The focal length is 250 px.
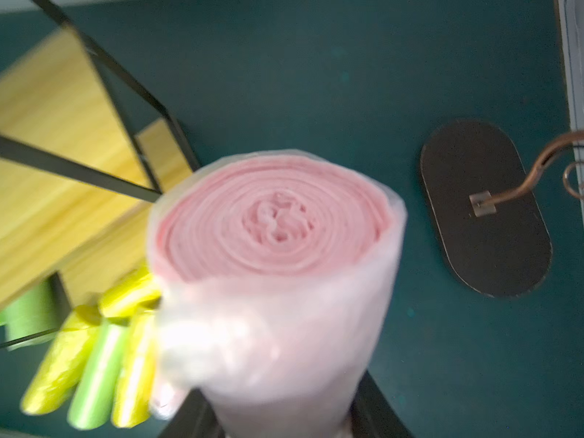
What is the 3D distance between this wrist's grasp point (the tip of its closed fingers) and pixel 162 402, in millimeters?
321

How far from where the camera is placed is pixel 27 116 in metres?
0.233

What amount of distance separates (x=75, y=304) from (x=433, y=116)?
0.613 meters

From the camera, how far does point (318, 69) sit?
39.8 centimetres

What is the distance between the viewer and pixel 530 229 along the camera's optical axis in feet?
1.073

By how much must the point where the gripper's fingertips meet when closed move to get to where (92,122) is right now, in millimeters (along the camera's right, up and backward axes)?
(-189, 137, -129)

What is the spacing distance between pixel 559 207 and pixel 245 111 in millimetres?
457

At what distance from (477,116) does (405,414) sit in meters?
0.392

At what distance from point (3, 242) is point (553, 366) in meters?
0.620

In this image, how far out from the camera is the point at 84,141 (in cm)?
22.4

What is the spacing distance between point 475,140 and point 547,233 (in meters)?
0.138

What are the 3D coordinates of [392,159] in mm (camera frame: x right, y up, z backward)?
(147, 82, -369)

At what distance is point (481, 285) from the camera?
32.3cm

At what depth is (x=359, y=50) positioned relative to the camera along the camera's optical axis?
396 millimetres

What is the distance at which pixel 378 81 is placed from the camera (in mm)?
387

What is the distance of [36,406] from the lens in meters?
0.323

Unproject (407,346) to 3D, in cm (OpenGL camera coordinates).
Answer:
(15.2, -15.7, -33.7)

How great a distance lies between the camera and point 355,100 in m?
0.386

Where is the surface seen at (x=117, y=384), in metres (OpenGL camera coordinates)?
(-0.247, -0.219, -0.338)

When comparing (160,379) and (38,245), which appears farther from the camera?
(160,379)

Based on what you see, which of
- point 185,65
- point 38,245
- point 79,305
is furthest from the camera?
point 185,65

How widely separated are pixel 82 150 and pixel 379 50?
0.423 meters

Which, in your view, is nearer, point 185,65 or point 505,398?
point 505,398

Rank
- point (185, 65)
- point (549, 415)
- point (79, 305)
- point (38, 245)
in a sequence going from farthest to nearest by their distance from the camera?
point (185, 65)
point (79, 305)
point (549, 415)
point (38, 245)

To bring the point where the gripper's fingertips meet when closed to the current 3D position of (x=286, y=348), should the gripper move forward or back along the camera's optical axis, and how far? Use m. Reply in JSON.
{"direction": "back", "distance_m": 0.047}

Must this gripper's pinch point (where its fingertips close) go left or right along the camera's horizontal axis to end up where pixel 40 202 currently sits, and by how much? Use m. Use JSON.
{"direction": "left", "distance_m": 0.236}

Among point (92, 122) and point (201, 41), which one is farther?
point (201, 41)
